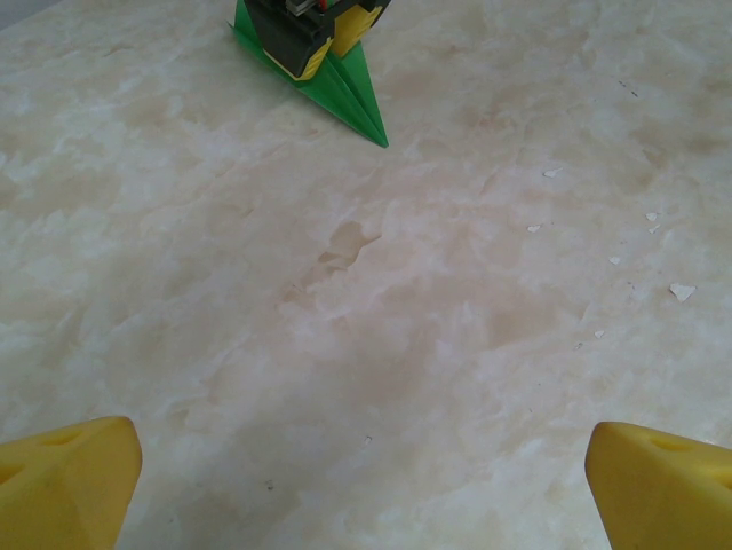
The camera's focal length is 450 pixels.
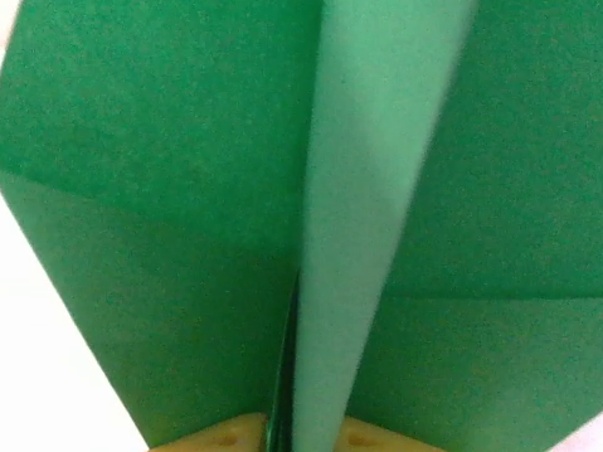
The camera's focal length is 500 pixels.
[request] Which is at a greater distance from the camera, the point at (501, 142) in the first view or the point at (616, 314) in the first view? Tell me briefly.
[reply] Looks like the point at (501, 142) in the first view.
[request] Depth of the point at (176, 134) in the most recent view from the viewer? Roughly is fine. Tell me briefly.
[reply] About 7 cm from the camera.
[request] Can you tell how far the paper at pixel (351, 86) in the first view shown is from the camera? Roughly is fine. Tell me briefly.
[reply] Close to 34 cm.
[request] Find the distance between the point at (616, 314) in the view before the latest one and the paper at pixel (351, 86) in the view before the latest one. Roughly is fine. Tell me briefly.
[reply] They're about 24 cm apart.
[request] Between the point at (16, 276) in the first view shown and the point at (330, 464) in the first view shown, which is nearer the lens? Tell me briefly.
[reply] The point at (330, 464) in the first view shown is in front.
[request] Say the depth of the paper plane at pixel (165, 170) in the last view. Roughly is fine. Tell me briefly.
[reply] 7 cm from the camera.
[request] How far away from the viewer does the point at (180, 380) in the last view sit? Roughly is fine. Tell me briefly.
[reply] Looks like 8 cm.
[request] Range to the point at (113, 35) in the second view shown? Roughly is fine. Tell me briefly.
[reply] Looks like 7 cm.
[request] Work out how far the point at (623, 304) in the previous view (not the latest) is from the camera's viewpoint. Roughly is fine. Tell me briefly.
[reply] Estimated at 28 cm.
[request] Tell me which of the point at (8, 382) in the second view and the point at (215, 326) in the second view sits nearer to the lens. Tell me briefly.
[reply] Looks like the point at (215, 326) in the second view.
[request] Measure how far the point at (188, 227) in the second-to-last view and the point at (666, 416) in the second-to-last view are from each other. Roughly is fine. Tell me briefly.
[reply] My estimate is 32 cm.
